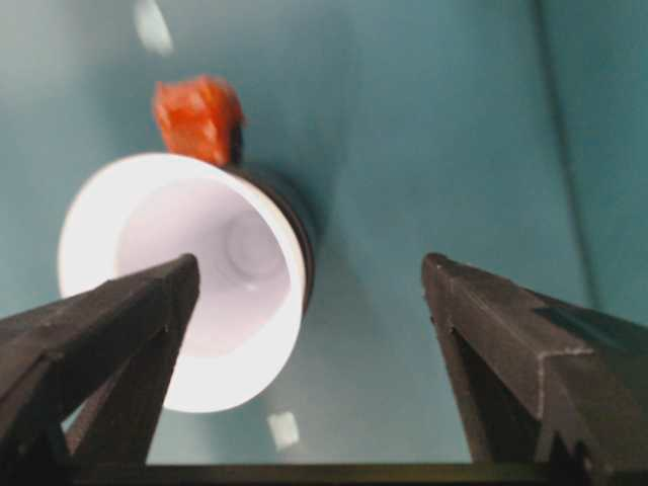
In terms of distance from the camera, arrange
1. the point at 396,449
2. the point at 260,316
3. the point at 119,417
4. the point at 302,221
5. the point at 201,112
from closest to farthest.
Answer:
the point at 119,417 < the point at 201,112 < the point at 260,316 < the point at 302,221 < the point at 396,449

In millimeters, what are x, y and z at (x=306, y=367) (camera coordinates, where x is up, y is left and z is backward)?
(-43, 14, -290)

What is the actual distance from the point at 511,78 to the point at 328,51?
7.6 cm

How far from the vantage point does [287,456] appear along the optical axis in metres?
0.30

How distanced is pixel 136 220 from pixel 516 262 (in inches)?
6.35

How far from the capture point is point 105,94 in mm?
262

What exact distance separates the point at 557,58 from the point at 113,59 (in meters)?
0.18

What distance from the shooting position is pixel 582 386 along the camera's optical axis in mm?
63

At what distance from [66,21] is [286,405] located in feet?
0.62

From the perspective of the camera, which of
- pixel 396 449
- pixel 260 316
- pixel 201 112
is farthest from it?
pixel 396 449

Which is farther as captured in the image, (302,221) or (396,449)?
(396,449)

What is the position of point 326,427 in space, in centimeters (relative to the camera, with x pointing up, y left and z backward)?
(-7.3, 0.5, -29.7)

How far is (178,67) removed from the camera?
25.9cm

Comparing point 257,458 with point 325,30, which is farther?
point 257,458

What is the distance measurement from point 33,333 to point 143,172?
0.12m

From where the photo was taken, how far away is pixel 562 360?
68mm

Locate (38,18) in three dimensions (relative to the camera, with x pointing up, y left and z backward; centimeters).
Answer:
(10.4, 12.1, -25.5)

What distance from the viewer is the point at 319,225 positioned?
0.903 feet

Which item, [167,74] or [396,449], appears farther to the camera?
[396,449]

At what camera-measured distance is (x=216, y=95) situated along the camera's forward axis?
20.4cm

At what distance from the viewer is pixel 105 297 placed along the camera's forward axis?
0.288 feet

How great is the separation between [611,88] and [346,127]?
0.11m

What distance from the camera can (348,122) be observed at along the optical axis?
26.4 cm
